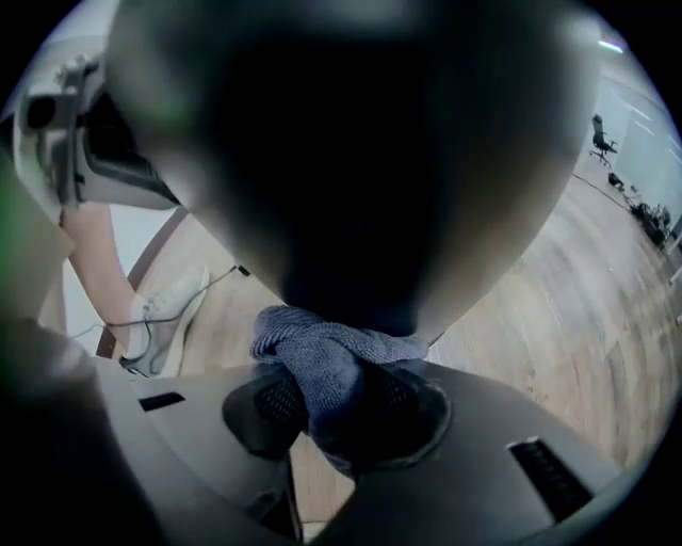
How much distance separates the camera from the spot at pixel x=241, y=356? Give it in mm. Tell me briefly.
The distance from the camera to the spot at pixel x=241, y=356 is 219 mm.
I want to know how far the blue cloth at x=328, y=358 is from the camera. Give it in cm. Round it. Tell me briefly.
The depth of the blue cloth at x=328, y=358 is 7 cm.
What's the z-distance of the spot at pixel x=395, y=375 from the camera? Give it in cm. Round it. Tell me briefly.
The camera is separated from the spot at pixel x=395, y=375 by 6 cm.
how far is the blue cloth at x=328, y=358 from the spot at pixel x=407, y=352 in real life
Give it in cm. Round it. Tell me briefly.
The spot at pixel x=407, y=352 and the blue cloth at x=328, y=358 are 5 cm apart.
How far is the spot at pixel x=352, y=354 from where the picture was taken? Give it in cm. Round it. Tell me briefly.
Looking through the camera, the spot at pixel x=352, y=354 is about 7 cm away.
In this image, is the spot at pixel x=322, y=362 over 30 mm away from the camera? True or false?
True
